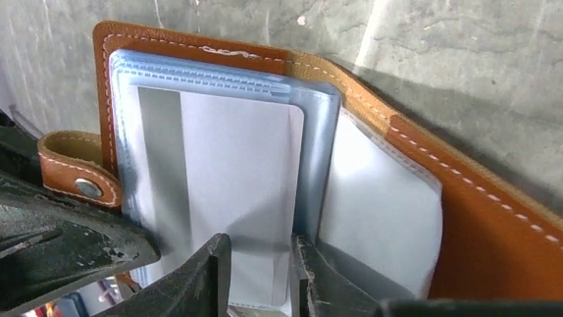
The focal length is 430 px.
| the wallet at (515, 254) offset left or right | 5.7 cm right |
